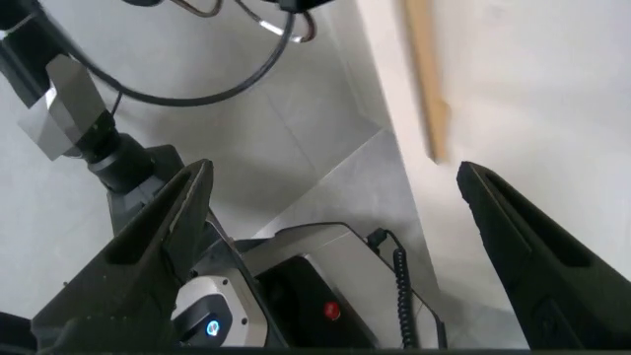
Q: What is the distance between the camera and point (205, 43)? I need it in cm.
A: 64 cm
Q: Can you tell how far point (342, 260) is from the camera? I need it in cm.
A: 59 cm
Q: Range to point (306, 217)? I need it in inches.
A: 38 in
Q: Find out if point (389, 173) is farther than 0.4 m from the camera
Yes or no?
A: Yes
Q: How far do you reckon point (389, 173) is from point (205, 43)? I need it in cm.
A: 57 cm
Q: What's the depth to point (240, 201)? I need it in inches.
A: 37 in
